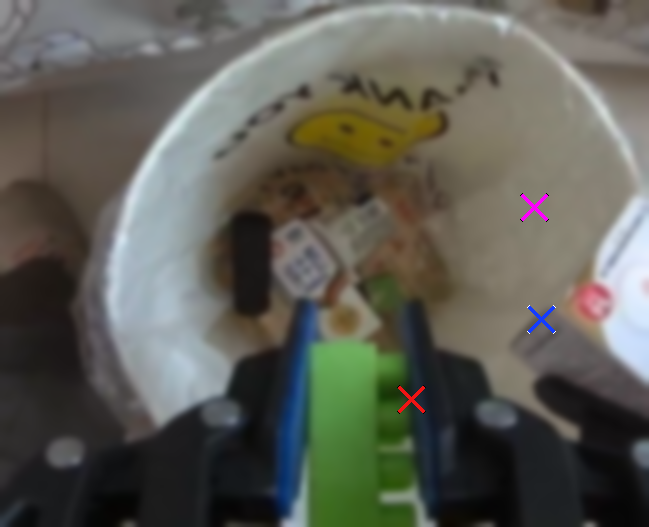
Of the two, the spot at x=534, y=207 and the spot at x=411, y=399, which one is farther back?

the spot at x=534, y=207

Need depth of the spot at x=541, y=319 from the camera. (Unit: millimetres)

It's about 116 mm away.

